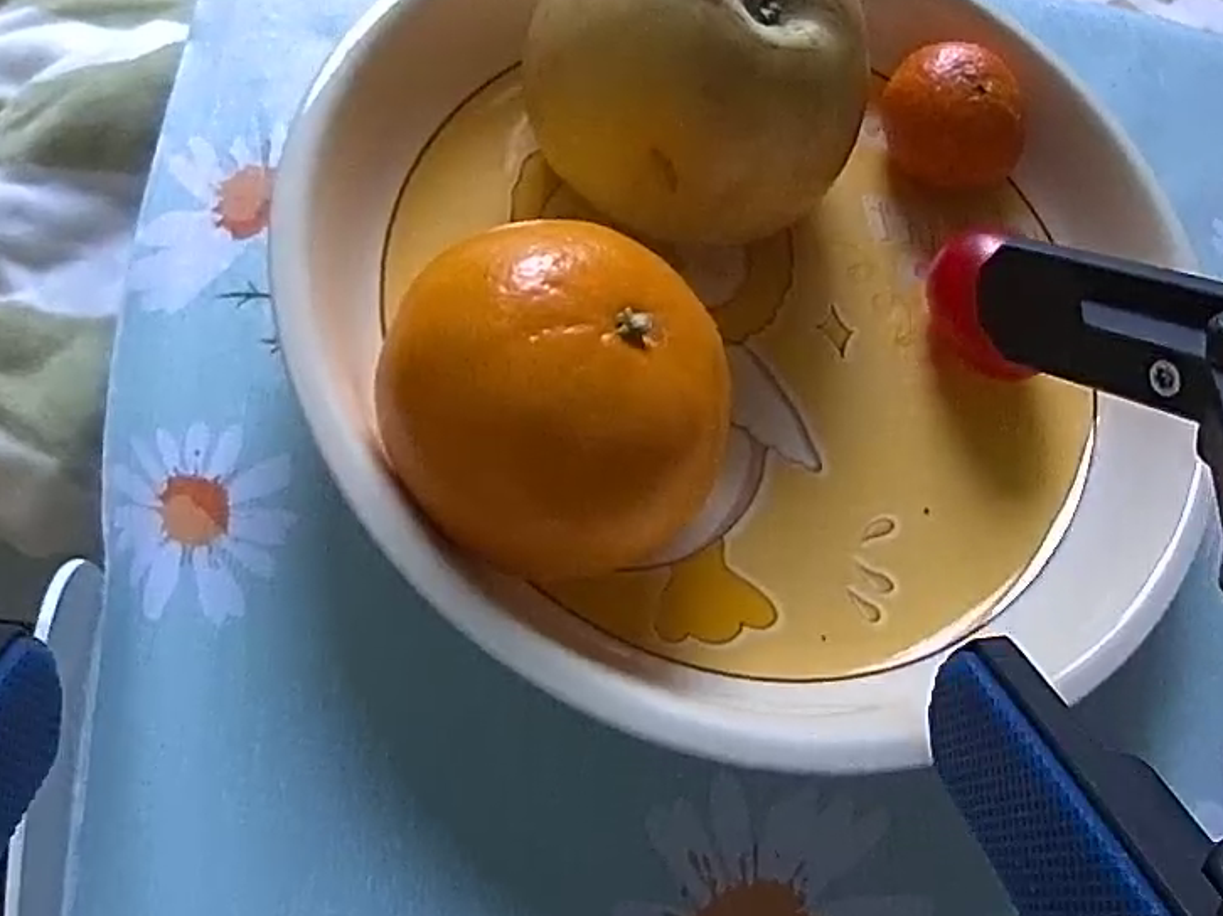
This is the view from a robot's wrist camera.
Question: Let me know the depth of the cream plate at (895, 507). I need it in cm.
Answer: 19.6 cm

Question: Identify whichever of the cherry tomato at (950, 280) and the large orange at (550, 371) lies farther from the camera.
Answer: The cherry tomato

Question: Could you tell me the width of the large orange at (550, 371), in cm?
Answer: 5.4 cm

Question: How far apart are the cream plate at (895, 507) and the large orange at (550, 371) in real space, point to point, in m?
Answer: 0.091 m

